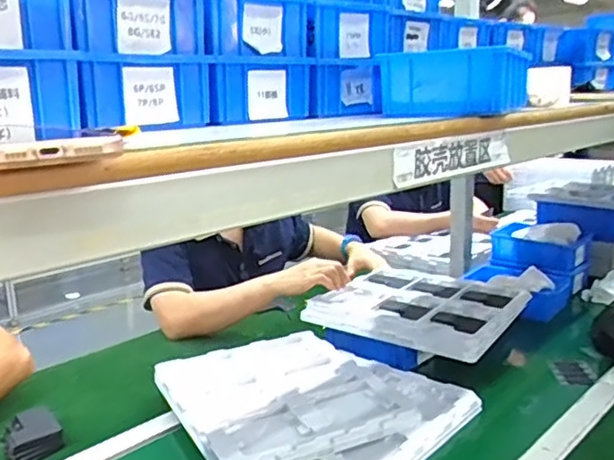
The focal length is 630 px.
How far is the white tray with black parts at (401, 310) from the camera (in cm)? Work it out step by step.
Edges: (308, 300), (502, 335)
Real size ~ 36.2 cm
Size in the image = sqrt((502 - 308)**2 + (335 - 300)**2) = 197 px
Depth = focal length * real size / size in the image = 630 * 36.2 / 197 = 115.8 cm
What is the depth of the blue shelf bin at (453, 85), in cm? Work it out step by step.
Edges: (381, 87), (526, 79)
Real size ~ 15.3 cm
Size in the image = sqrt((526 - 381)**2 + (87 - 79)**2) = 145 px
Depth = focal length * real size / size in the image = 630 * 15.3 / 145 = 66.5 cm
